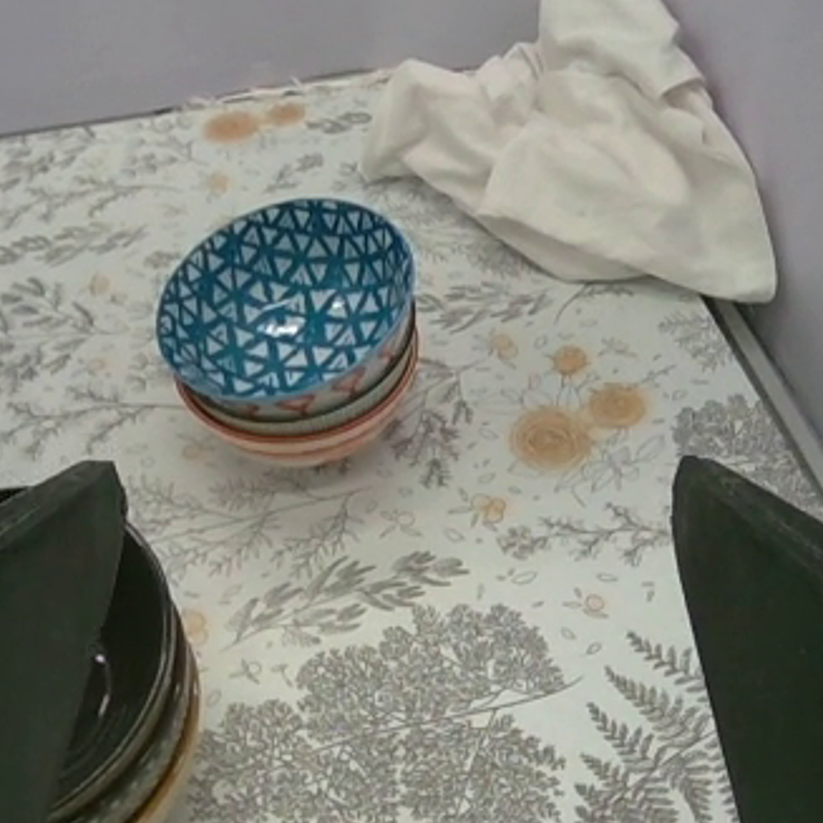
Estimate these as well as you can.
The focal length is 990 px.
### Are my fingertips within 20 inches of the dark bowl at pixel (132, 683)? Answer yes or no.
yes

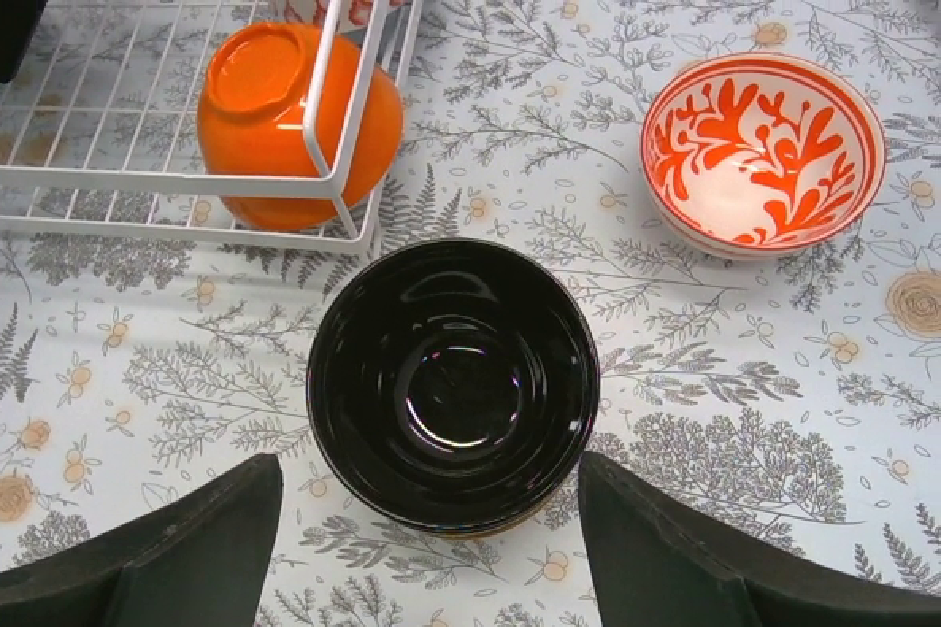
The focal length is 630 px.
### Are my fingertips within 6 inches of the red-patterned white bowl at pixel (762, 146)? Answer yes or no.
no

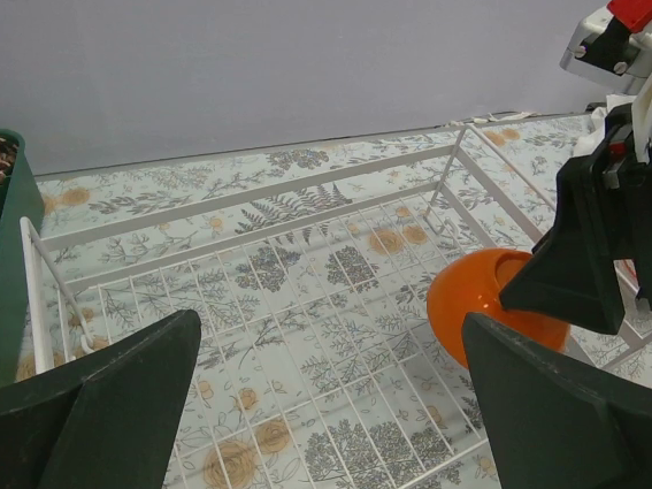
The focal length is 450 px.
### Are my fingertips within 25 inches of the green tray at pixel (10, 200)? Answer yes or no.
yes

